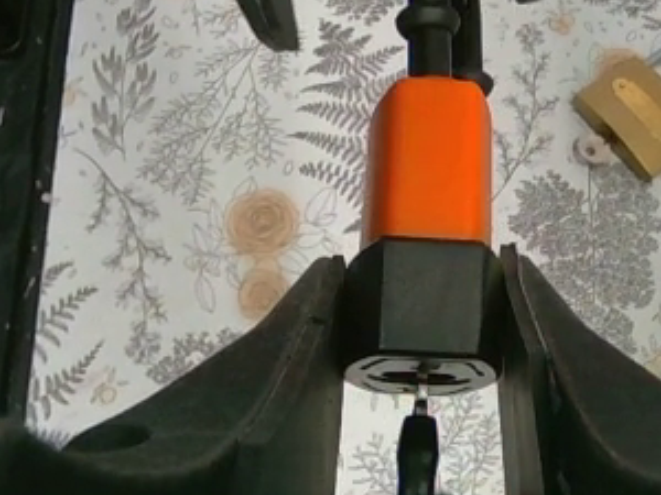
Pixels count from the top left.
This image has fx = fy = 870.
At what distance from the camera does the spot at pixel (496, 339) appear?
0.119 m.
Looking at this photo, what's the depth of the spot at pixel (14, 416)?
0.450 m.
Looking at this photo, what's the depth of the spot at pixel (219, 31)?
0.523 m.
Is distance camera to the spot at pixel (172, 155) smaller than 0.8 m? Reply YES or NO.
YES.
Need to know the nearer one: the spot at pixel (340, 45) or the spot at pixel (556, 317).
The spot at pixel (556, 317).
